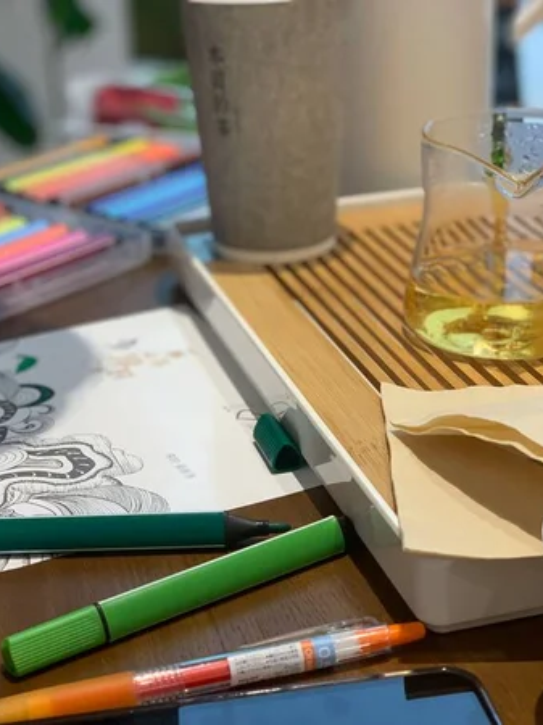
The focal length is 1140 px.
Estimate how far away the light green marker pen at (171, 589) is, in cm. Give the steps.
Edges: (3, 662), (344, 532)
Physical span across the view ≈ 14.1 cm
Span in pixels = √((344 - 3)² + (662 - 532)²) = 365 px
Depth = focal length × physical span / span in pixels = 1140 × 14.1 / 365 = 44.0 cm
